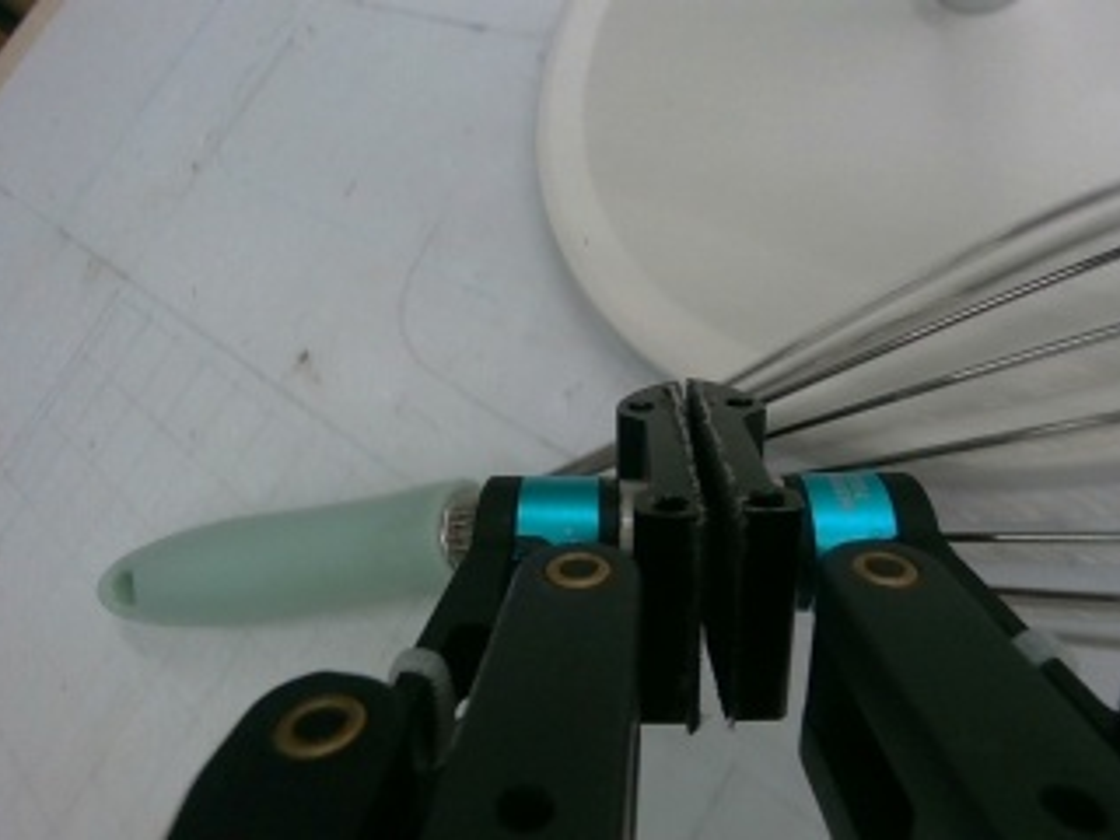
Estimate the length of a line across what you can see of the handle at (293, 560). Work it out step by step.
Physical size ≈ 2.5 cm
Endpoints: (285, 512), (303, 616)
Apparent size = √((303 - 285)² + (616 - 512)²) = 106 px
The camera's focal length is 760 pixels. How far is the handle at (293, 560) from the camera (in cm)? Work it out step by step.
Distance = focal length · physical size / apparent size = 760 · 2.5 / 106 = 17.9 cm
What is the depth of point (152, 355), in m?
0.248
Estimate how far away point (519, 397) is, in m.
0.181
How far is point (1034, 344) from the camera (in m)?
0.127
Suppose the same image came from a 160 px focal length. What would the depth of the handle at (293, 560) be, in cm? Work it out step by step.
Distance = focal length · physical size / apparent size = 160 · 2.5 / 106 = 3.8 cm
